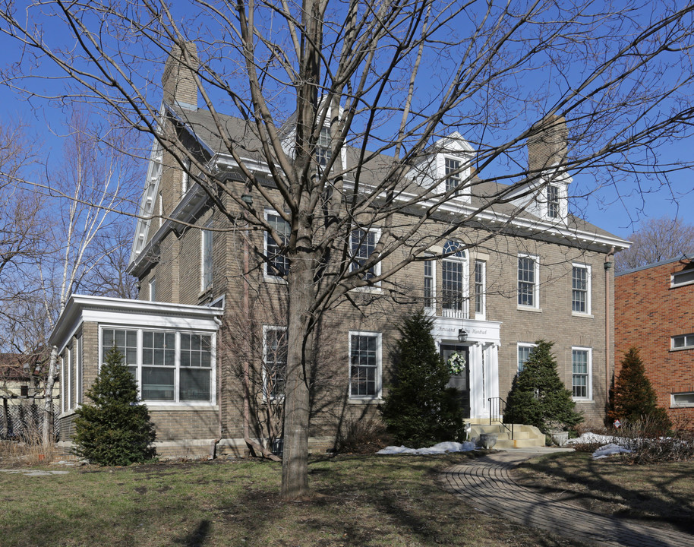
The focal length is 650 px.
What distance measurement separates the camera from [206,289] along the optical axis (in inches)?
717

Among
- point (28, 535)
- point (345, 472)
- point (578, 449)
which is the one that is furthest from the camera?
point (578, 449)

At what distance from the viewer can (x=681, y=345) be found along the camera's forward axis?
23328 mm

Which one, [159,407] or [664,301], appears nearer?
[159,407]

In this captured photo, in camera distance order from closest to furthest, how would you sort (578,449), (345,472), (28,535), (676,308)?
(28,535)
(345,472)
(578,449)
(676,308)

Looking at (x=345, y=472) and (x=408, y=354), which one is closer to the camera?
(x=345, y=472)

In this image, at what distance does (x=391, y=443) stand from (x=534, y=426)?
529 cm

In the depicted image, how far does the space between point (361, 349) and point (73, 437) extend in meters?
7.77

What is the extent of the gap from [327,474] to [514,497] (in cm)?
307

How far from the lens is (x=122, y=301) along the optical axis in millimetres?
15055

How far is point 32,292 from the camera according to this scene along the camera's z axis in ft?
75.2

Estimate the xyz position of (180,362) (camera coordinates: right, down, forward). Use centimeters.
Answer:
(-412, 219, 1599)

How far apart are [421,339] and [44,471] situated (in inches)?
370

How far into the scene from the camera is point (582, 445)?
1445 centimetres

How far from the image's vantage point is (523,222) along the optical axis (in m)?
21.5

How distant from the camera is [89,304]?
1494 cm

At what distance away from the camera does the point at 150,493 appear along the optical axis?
9.20 m

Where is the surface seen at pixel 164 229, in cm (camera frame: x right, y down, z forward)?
(-614, -147, 2173)

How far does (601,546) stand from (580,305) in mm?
17104

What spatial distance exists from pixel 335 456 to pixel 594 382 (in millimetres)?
12196

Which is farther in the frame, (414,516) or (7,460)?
(7,460)

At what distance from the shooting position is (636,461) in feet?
37.6

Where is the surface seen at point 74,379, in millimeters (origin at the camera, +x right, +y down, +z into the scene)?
(-7420, 2879, 17578)
